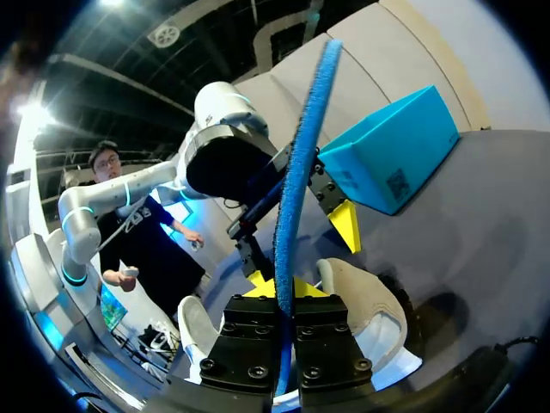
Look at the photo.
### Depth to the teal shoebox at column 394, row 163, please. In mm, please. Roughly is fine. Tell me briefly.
Close to 254 millimetres.

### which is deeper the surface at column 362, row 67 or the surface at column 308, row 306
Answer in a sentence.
The surface at column 362, row 67 is the more distant one.

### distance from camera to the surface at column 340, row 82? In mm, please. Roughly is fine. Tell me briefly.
About 1430 millimetres from the camera.

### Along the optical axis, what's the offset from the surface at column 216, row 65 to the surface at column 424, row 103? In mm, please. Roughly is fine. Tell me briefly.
Just about -3503 millimetres.

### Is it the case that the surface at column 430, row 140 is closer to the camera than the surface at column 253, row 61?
Yes.

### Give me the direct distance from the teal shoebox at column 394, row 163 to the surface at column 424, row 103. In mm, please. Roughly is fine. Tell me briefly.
168 millimetres or so.

